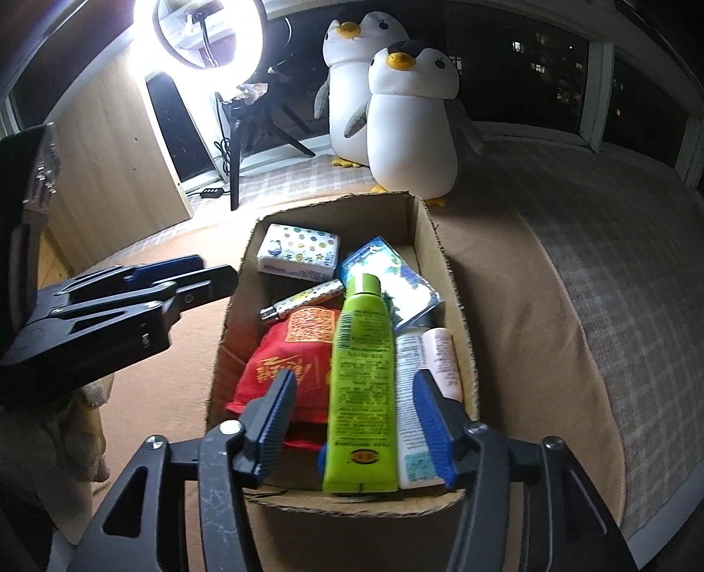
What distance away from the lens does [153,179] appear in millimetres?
378

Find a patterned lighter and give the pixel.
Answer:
(304, 300)

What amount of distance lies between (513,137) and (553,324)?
0.484 meters

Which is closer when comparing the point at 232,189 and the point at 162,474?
the point at 162,474

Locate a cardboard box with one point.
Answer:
(442,246)

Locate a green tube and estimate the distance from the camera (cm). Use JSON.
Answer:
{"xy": [362, 374], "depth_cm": 17.5}

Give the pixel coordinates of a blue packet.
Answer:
(387, 281)

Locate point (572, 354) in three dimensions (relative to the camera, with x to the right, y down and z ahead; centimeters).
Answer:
(20.6, 4.6, 19.2)

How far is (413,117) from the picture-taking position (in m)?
0.236

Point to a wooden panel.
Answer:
[110, 145]

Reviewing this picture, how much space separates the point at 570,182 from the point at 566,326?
1.080 feet

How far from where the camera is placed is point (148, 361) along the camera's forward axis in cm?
27.6

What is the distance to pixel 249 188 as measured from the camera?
46.0 cm

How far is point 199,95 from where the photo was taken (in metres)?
0.338

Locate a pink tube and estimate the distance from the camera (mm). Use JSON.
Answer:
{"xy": [445, 360], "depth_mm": 165}

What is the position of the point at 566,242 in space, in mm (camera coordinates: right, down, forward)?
(276, -82, 267)

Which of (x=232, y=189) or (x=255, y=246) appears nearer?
(x=255, y=246)

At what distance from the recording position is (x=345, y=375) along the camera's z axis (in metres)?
0.174

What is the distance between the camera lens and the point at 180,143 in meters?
0.440

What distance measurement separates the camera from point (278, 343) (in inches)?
7.65

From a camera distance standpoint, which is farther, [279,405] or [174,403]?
[174,403]

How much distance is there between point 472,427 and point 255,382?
0.490 feet

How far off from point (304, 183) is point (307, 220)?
7.62 inches
